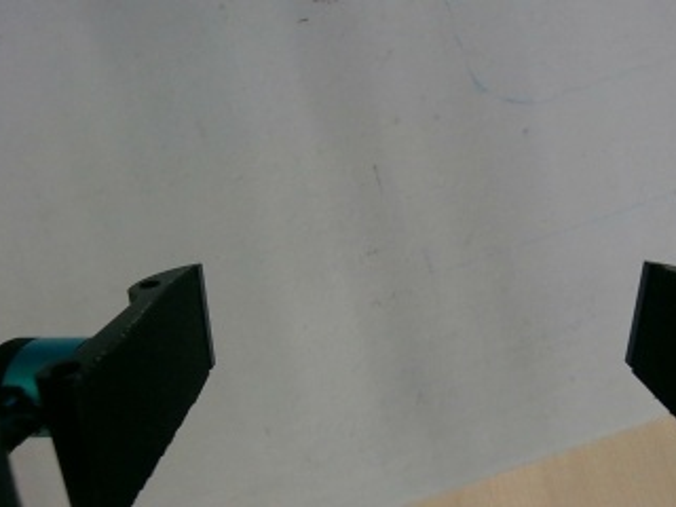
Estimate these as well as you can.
**Question:** Kindly provide the distance between pixel column 286, row 151 and pixel column 491, row 317. Measure in inches. Roughly is fine. Write numbers in words.
**Answer:** six inches

**Question:** Is pixel column 74, row 486 at a shallower depth than pixel column 491, row 317?
**Answer:** yep

**Question:** Please give distance of pixel column 495, row 174 from pixel column 17, row 191. Measure in inches. Roughly is fine. Write numbers in words.
**Answer:** ten inches

**Question:** In three-dimensional space, how far apart are pixel column 74, row 486 and pixel column 569, row 197 in inches? Roughly is fine. Write numbers in words.
**Answer:** ten inches

**Question:** Camera-to-pixel column 286, row 151 range in inches? Roughly is fine. Write numbers in words.
**Answer:** ten inches

